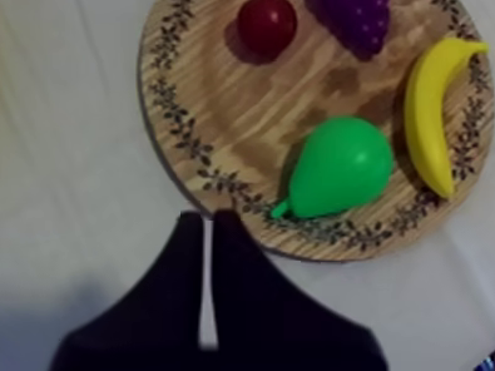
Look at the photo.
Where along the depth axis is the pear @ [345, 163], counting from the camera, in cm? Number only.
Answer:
33.5
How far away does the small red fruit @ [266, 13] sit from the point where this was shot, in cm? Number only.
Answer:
38.2
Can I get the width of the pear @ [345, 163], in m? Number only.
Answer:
0.065
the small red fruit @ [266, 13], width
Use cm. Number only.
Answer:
4.9
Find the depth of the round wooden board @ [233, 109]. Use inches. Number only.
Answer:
16.1
